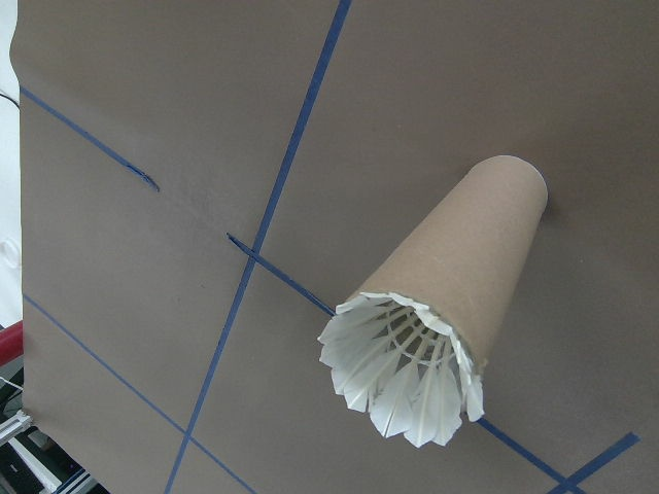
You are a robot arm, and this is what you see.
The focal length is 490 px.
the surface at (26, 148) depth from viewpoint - 675mm
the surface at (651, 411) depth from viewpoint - 397mm
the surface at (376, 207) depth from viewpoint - 443mm
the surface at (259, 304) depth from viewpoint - 575mm
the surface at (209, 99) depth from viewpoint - 484mm
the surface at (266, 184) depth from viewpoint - 495mm
